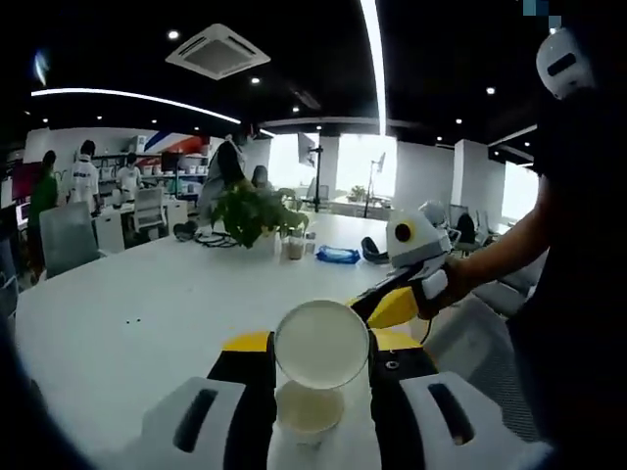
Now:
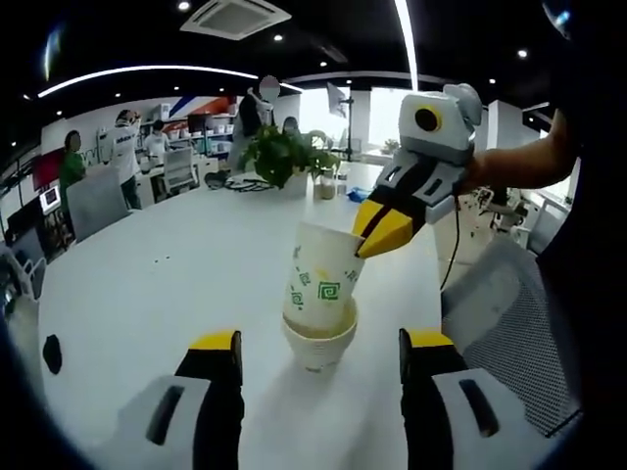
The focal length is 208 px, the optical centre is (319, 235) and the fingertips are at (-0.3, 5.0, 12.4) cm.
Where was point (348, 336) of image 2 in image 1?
[330, 427]
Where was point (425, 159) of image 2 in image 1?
[403, 267]
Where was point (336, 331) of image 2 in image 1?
[322, 423]
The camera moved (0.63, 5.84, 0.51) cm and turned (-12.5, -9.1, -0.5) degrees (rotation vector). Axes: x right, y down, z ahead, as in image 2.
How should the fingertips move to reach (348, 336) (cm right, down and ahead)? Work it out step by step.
In image 1: (330, 427)
Lens distortion: too large to triangulate
Depth ≈ 17.3 cm
Right of the camera ≈ 2.7 cm
Down from the camera ≈ 9.2 cm
Offset = (right, down, depth) − fingertips = (2.7, 9.2, 17.3) − (-0.3, 5.0, 12.4) = (3.0, 4.2, 4.9) cm
Between the fingers? no
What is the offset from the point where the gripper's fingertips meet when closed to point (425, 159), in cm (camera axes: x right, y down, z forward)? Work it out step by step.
In image 1: (403, 267)
Lens distortion: too large to triangulate
Depth ≈ 18.3 cm
Right of the camera ≈ 10.9 cm
Down from the camera ≈ -7.9 cm
Offset = (right, down, depth) − fingertips = (10.9, -7.9, 18.3) − (-0.3, 5.0, 12.4) = (11.2, -12.9, 5.9) cm
Between the fingers? no
